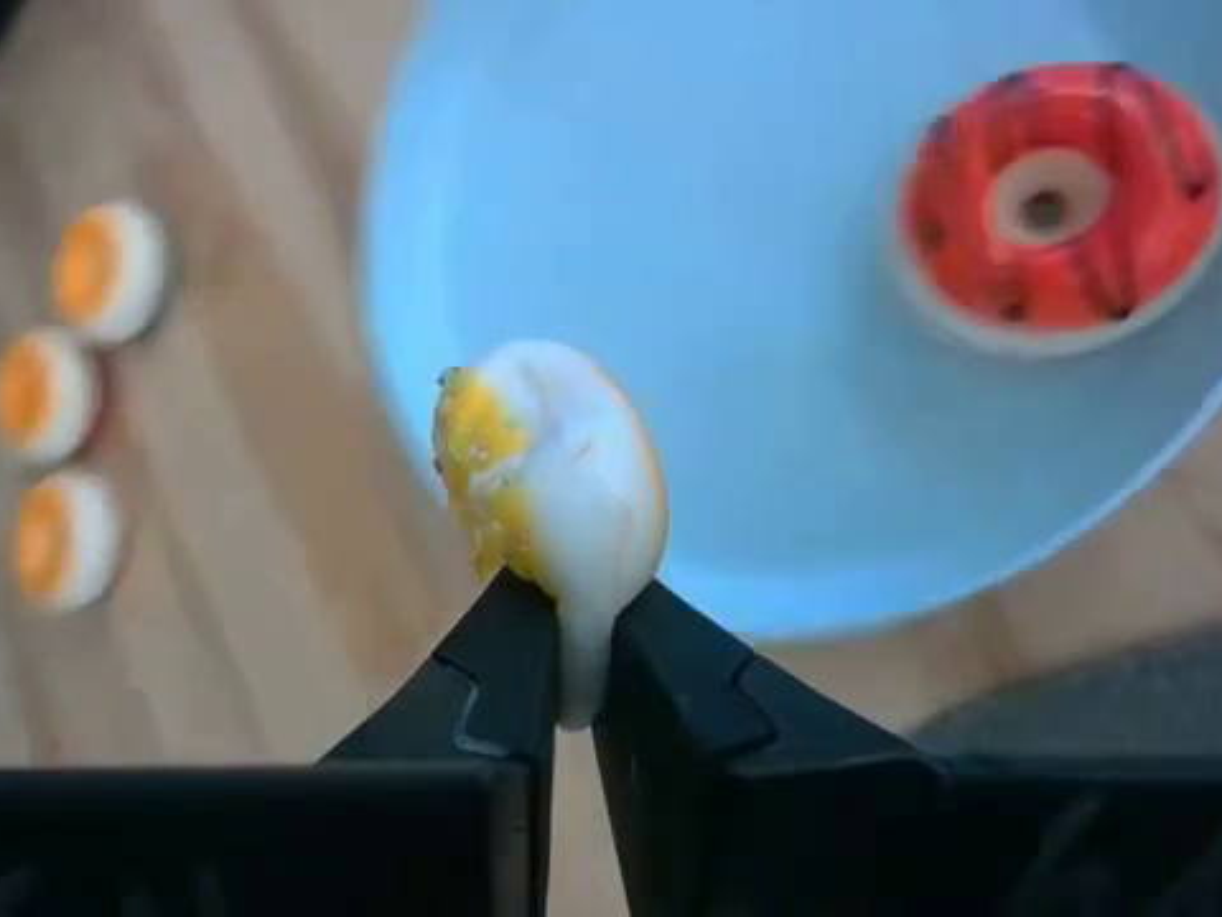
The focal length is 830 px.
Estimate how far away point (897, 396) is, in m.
0.163
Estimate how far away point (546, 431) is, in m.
0.095
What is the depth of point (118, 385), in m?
0.304
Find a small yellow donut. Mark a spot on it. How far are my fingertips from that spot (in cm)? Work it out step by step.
Where the fingertips would meet: pixel (588, 599), depth ≈ 10.9 cm
Small yellow donut: pixel (540, 441), depth ≈ 9.5 cm
Ahead = object depth − fingertip depth = 9.5 − 10.9 = -1.4 cm
Right of the fingertips ≈ -0.7 cm
Down from the fingertips ≈ -2.0 cm
Straight-line distance = √(ahead² + right² + down²) = √((-1.4)² + (-0.7)² + (-2.0)²) = 2.5 cm
